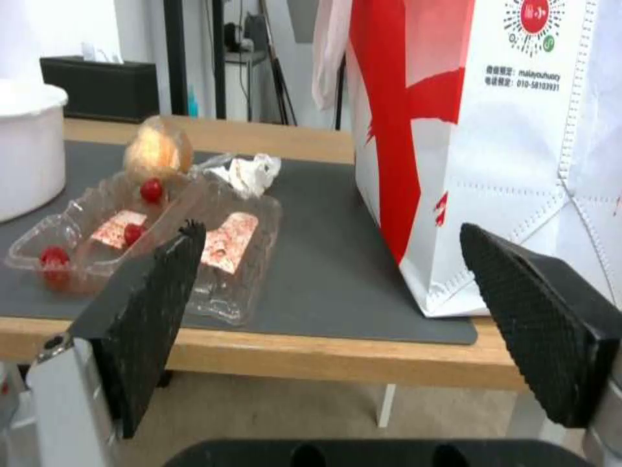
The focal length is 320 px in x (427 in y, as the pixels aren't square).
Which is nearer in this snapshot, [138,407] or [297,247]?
[138,407]

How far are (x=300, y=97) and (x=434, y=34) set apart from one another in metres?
2.95

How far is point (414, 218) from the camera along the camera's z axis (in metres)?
0.27

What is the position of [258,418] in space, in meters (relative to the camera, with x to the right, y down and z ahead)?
(-0.189, 0.493, 1.100)

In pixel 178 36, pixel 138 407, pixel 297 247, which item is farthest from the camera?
pixel 178 36

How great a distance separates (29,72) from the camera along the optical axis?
799mm

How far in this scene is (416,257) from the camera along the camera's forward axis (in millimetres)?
279

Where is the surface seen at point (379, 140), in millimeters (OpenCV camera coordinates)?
(65, -66, 305)

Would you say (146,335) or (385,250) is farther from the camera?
(385,250)

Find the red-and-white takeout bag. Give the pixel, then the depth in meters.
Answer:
[493, 150], 0.232 meters

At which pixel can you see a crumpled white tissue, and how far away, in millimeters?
[251,173], 478 millimeters

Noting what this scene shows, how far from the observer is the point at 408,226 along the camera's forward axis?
282 millimetres

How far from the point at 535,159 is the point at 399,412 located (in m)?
1.09

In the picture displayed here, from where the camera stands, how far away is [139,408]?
0.08 metres

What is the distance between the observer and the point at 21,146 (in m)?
0.34

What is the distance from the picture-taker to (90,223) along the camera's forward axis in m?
0.32

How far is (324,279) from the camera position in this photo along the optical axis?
323 mm

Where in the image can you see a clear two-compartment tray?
(149,243)

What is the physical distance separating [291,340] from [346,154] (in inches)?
19.15

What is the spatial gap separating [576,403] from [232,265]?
0.28 metres
